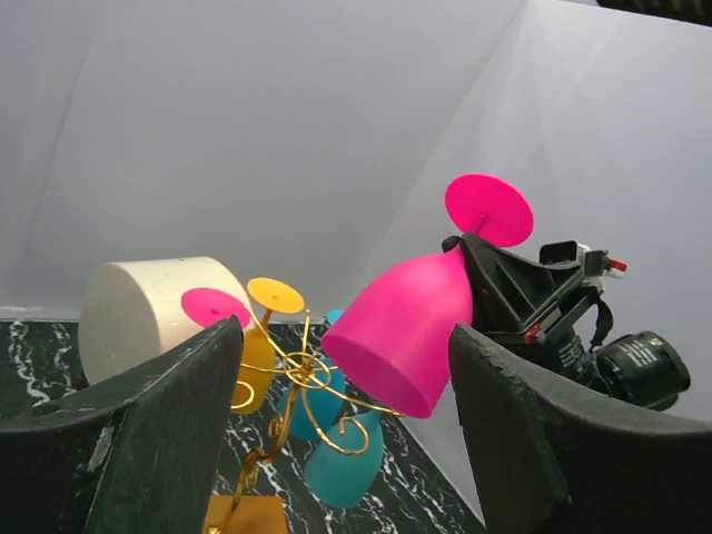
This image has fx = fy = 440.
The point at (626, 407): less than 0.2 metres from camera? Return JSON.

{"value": true}

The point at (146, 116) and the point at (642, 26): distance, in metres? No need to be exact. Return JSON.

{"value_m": 0.88}

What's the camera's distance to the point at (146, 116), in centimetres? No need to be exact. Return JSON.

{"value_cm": 72}

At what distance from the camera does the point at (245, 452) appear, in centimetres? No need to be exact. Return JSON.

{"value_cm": 75}

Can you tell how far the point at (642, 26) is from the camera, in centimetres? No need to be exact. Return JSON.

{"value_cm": 76}

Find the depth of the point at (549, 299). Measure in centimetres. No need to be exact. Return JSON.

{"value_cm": 33}

